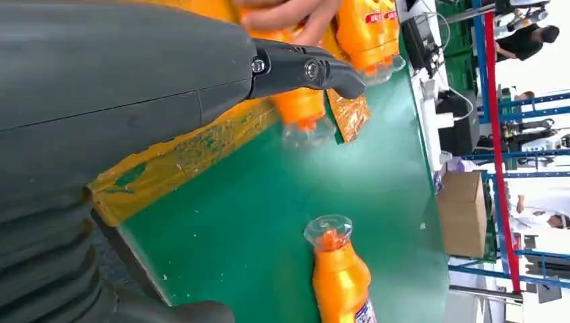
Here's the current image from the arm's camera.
Operator: Identify whichever of the surface at column 461, row 236 and the lone bottle at column 341, row 280 lies farther from the camera. Tell me briefly.
Robot: The surface at column 461, row 236, by depth.
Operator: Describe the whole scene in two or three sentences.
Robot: The view is turned sideways and shows a green tabletop with orange bottles, one of them lying apart from the others, and shiny orange-yellow tape or film along the table's edge. A black gripper or robot arm fills much of the left side, and a hand is at the top. In the background on the right are a cardboard box, blue and red metal frames, and a few people in a bright room.
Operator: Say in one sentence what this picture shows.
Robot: A black gripper or robot arm reaches over a green work surface holding orange bottles with clear caps, while a person's hand touches the bottles at the top.
Operator: The surface at column 128, row 209 and the lone bottle at column 341, row 280: distance? Tell me briefly.
Robot: Best guess: 10.0 inches.
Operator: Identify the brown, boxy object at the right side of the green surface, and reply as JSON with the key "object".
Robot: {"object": "cardboard box"}
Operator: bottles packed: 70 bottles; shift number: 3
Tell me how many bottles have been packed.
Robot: 70 bottles
